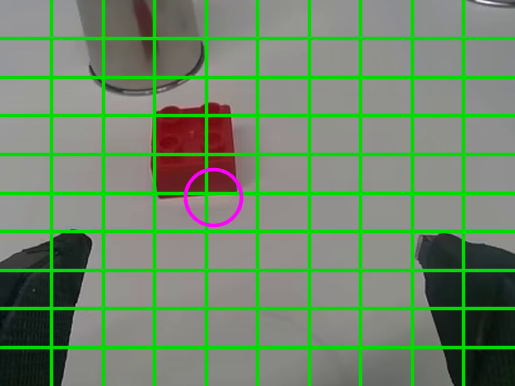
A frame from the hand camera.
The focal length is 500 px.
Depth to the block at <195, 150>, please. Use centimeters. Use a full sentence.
The camera sees the block at <195, 150> at a depth of 18.3 cm.
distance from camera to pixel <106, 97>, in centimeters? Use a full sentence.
From the lens, pixel <106, 97> is about 23.5 cm away.
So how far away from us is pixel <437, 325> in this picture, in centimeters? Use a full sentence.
In camera coordinates, pixel <437, 325> has a depth of 9.5 cm.
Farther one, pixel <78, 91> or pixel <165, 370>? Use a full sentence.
From the camera's viewpoint, the farther of pixel <78, 91> and pixel <165, 370> is pixel <78, 91>.
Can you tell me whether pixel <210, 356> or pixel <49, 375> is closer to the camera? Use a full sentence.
Of pixel <210, 356> and pixel <49, 375>, the shallower in depth is pixel <49, 375>.
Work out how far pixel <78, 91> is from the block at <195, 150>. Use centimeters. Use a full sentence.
The distance separating pixel <78, 91> and the block at <195, 150> is roughly 9.2 cm.
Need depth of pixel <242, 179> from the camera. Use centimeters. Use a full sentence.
Along the camera's viewing axis, pixel <242, 179> is 19.8 cm out.
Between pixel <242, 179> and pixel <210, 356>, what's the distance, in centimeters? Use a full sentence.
The direct distance between pixel <242, 179> and pixel <210, 356> works out to 7.5 cm.
